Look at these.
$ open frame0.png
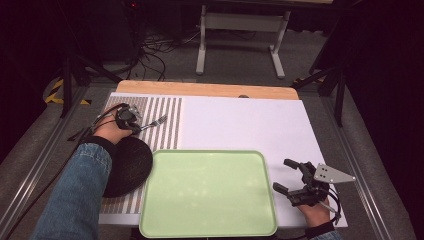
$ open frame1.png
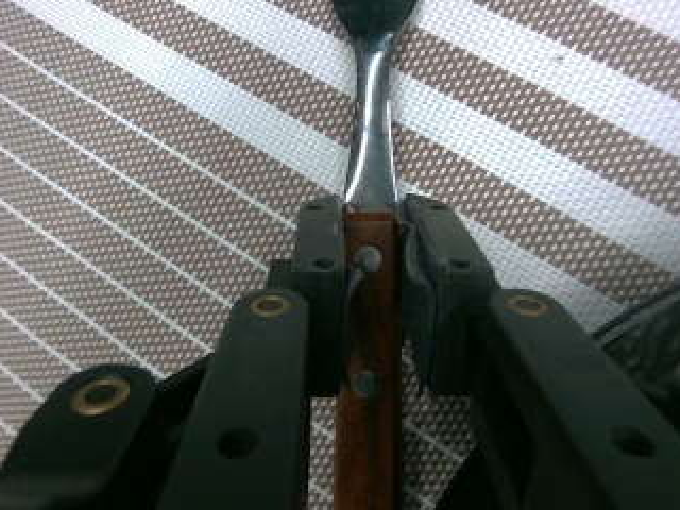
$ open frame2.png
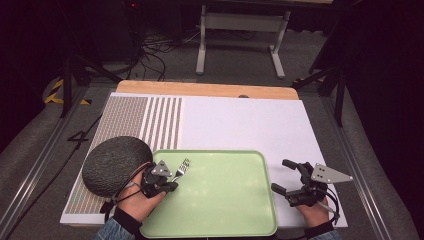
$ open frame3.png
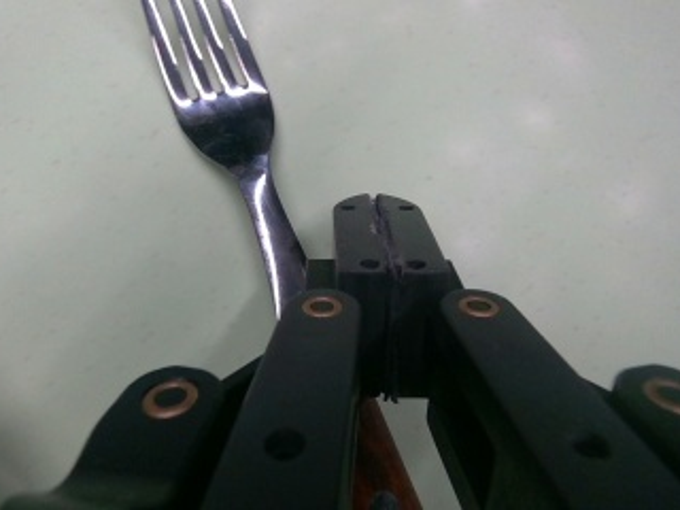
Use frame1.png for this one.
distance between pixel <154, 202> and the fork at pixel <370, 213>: 6 cm
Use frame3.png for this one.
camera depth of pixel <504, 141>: 13 cm
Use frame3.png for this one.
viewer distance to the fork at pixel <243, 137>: 12 cm
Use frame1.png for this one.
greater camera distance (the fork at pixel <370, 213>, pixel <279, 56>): pixel <279, 56>
